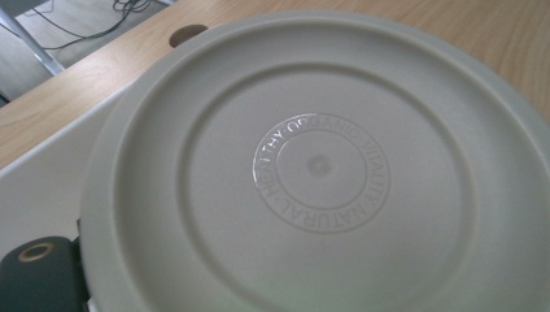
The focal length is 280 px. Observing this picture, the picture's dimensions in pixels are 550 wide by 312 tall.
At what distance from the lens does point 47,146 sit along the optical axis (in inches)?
4.93

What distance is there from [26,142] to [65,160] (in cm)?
19.3

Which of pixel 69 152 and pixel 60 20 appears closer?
pixel 69 152

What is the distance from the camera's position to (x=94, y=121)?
0.439ft

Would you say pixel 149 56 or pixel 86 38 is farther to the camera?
pixel 86 38

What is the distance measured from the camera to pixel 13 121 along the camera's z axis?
0.29 metres

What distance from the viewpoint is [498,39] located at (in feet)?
0.85

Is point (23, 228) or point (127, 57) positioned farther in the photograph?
point (127, 57)

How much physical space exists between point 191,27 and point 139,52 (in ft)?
0.23

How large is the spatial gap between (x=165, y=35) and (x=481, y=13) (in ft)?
1.15

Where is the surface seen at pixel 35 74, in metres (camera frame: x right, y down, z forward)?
(-1.190, -0.403, 1.392)

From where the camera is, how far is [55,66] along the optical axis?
141.4 cm

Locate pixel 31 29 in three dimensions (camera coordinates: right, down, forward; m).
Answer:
(-1.427, -0.744, 1.646)

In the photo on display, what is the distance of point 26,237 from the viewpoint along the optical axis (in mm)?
137

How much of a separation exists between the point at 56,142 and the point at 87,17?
6.483 ft

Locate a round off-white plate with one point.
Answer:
[311, 169]

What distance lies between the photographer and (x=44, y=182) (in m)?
0.13

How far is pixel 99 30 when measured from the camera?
1543mm
